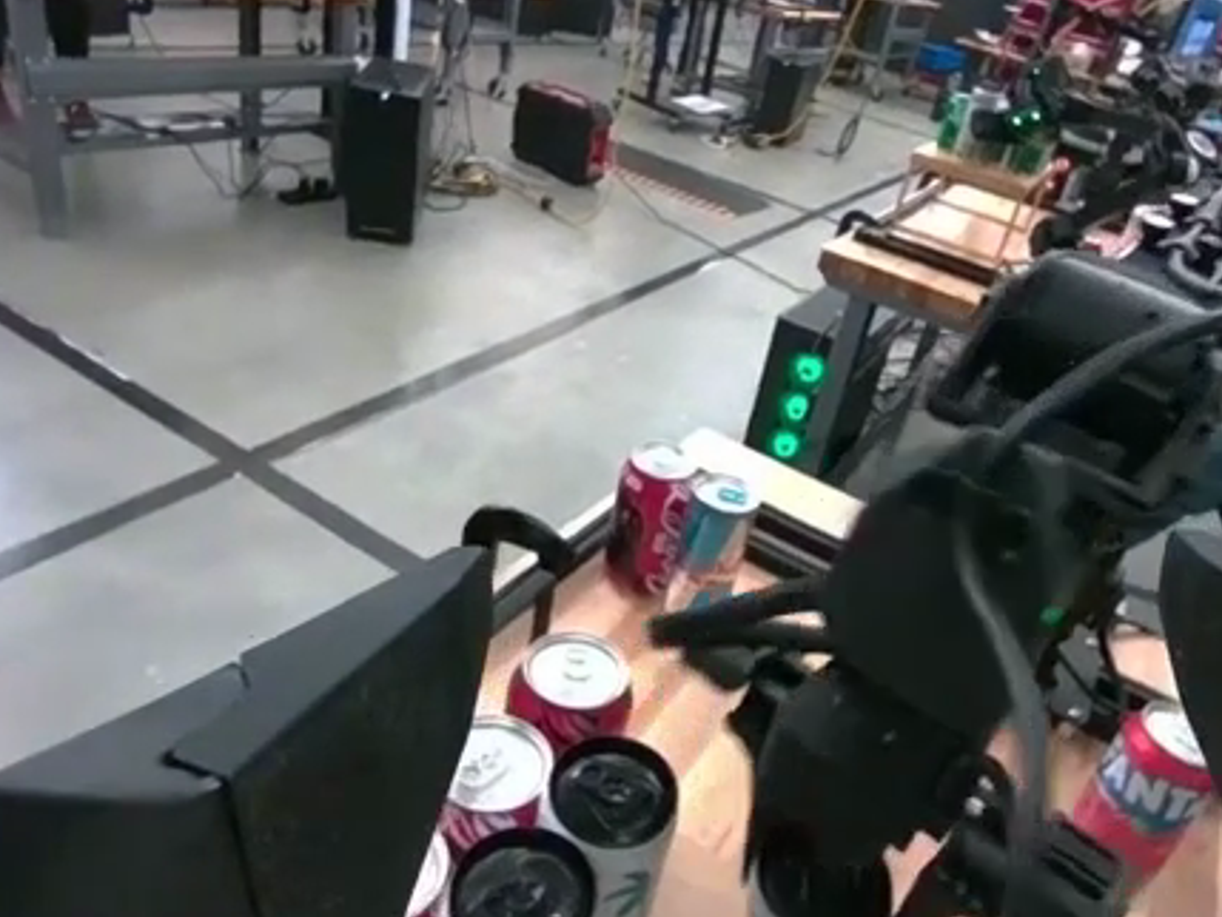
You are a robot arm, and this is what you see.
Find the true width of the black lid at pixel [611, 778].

approximately 2.0 inches

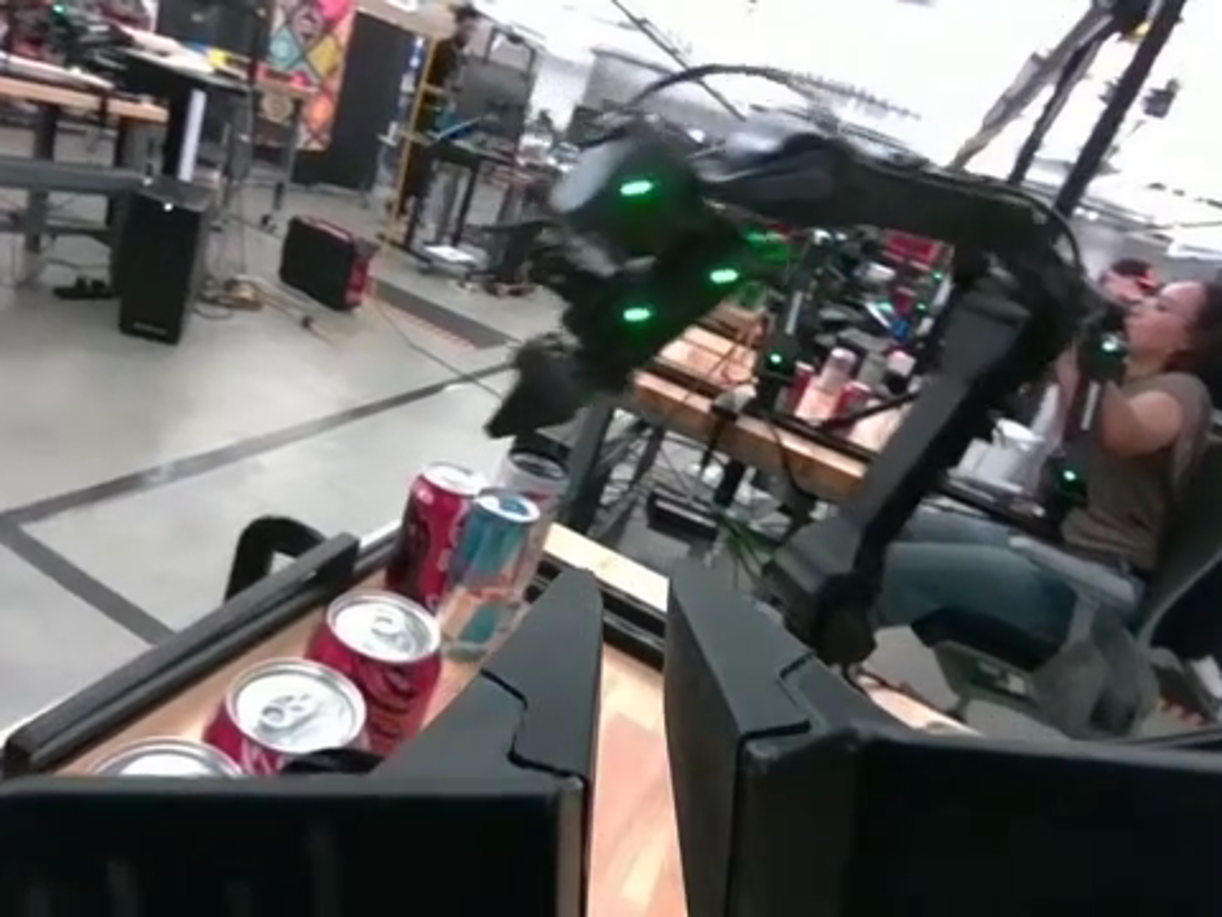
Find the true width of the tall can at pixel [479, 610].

approximately 2.2 inches

